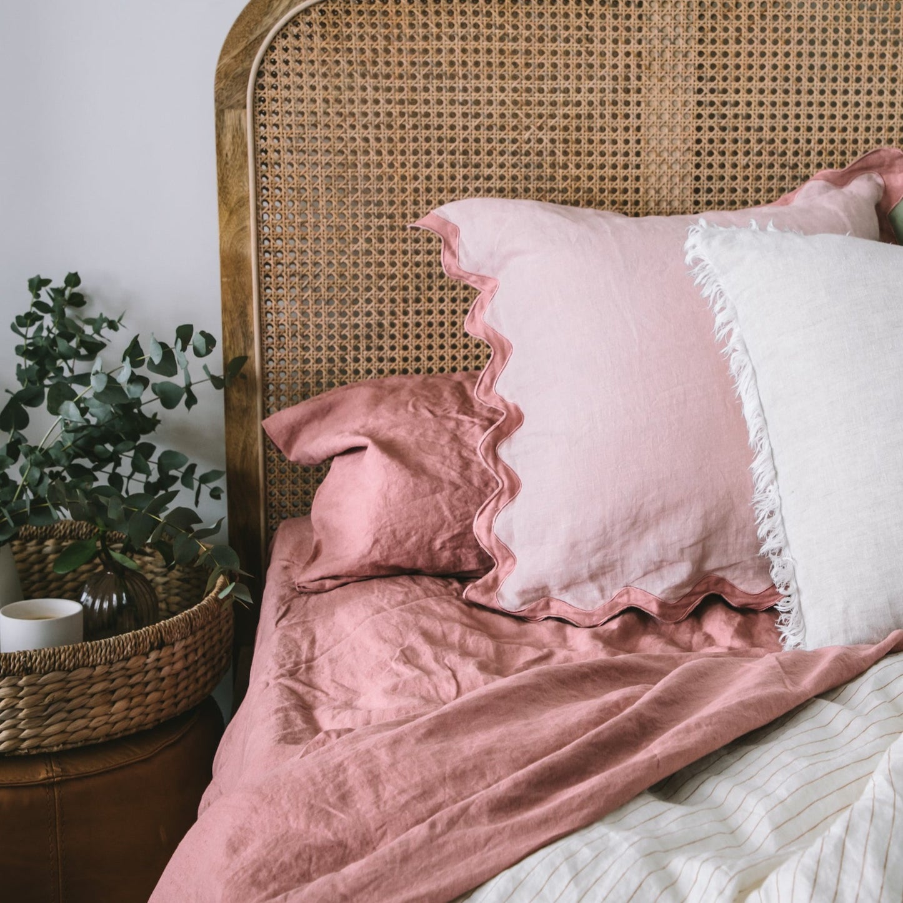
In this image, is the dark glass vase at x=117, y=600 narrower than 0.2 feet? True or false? false
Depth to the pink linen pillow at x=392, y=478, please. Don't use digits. six feet
